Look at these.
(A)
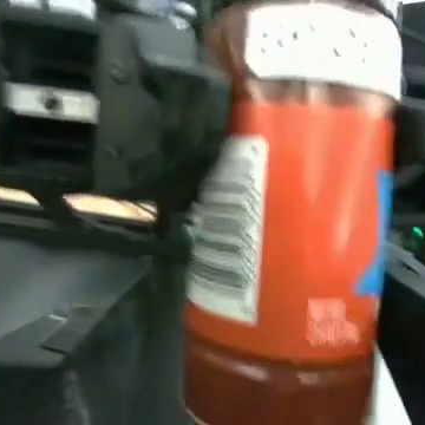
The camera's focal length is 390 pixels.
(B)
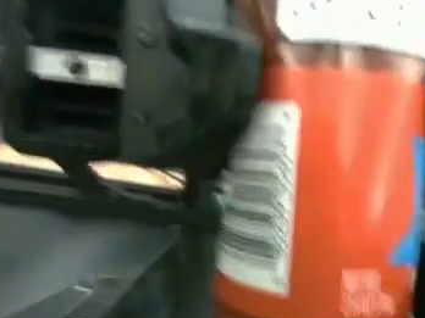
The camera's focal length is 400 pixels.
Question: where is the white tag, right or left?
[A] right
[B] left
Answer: [A] right

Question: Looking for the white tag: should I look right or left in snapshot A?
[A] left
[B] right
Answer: [B] right

